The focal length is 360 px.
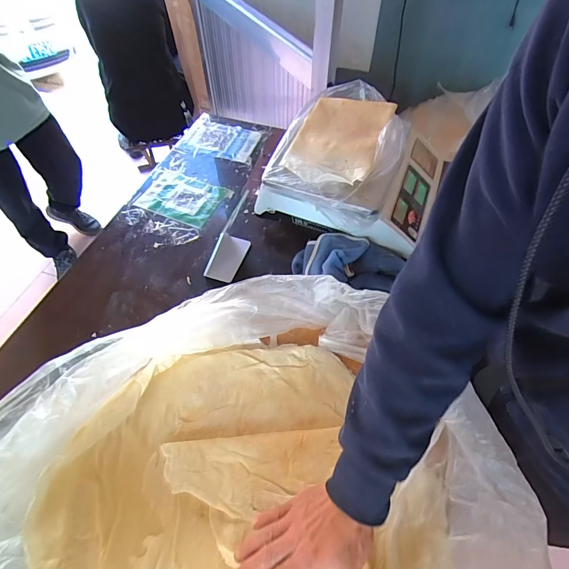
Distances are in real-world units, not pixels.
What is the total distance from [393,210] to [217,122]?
1.922 feet

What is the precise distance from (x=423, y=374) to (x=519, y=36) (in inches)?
53.06

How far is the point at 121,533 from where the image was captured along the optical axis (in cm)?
45.6

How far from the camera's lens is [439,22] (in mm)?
1270

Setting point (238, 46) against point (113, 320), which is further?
point (238, 46)

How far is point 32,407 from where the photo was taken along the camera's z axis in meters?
0.484

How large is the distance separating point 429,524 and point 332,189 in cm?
52.9

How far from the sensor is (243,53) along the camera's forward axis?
140.2cm

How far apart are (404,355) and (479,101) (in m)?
1.127

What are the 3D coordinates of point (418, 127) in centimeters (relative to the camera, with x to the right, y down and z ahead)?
(44.7, -52.1, 121.2)

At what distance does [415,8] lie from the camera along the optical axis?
120.0cm

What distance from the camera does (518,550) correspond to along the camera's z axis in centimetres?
37.4

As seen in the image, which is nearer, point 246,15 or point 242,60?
point 246,15

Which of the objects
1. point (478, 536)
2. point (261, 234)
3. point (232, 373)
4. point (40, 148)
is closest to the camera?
point (478, 536)

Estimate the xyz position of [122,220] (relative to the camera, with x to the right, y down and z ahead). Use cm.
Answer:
(-35.2, -13.9, 78.9)

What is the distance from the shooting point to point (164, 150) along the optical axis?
1.773 metres

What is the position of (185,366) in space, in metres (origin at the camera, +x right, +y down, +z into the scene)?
(-0.156, 0.129, 0.575)

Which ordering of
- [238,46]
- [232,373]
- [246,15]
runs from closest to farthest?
[232,373], [246,15], [238,46]

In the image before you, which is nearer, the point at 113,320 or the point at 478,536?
the point at 478,536

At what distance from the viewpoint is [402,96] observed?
151.1 centimetres

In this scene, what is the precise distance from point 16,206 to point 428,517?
149.0 centimetres

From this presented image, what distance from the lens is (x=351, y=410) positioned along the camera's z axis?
1.316 ft

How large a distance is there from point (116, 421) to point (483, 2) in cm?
147.8
